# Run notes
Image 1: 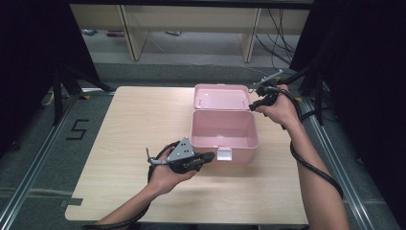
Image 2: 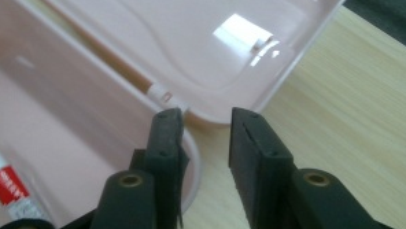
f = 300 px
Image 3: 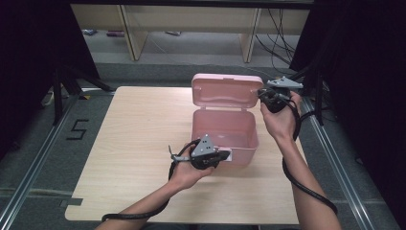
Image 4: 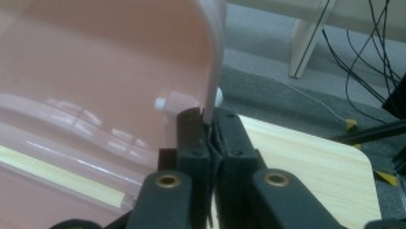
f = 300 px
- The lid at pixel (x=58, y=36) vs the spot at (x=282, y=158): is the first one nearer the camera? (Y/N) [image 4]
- Y.
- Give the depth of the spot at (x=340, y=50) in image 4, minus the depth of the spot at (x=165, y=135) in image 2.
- 72.4 inches.
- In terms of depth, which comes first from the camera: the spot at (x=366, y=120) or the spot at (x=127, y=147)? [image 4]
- The spot at (x=127, y=147).
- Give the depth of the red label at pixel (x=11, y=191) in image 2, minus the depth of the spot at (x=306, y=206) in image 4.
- 6.0 inches.
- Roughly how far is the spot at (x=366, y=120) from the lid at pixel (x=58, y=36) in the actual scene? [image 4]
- 62.0 inches.
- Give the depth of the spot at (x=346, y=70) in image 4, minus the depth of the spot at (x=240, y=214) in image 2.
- 60.1 inches.
